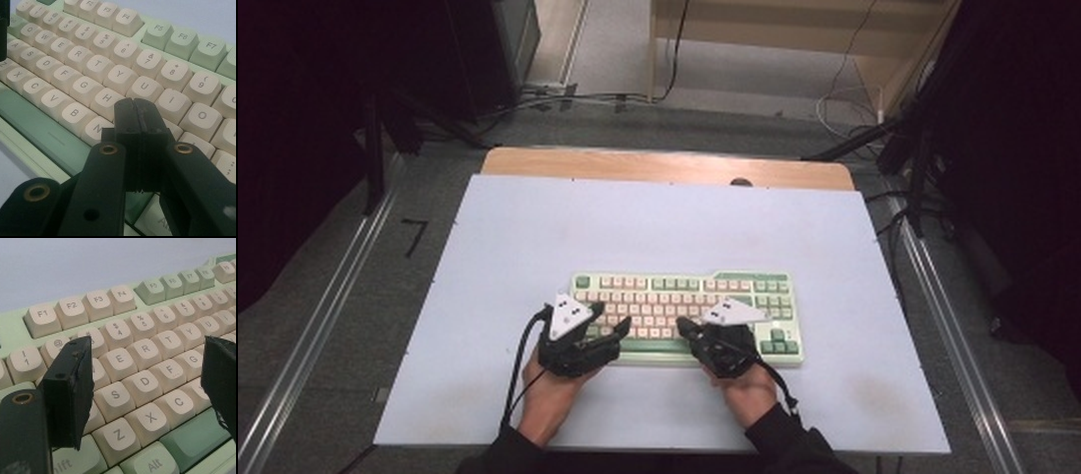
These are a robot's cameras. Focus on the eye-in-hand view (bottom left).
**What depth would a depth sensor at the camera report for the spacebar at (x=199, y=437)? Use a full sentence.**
The depth of the spacebar at (x=199, y=437) is 120 millimetres.

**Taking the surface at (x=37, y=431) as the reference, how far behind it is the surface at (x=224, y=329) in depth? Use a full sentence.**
Taking the surface at (x=37, y=431) as the reference, the surface at (x=224, y=329) is farther away by 121 millimetres.

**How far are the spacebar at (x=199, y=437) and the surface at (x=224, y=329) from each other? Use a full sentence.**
A string stretched from the spacebar at (x=199, y=437) to the surface at (x=224, y=329) would measure 90 millimetres.

